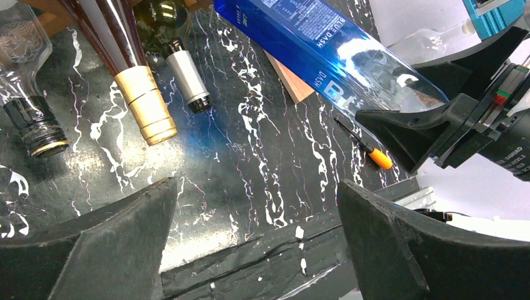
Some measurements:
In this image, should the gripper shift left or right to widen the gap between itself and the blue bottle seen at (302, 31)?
left
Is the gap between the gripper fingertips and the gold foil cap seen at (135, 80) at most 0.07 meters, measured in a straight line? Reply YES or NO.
NO
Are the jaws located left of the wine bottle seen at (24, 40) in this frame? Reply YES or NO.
NO
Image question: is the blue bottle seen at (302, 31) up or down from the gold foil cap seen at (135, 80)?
up
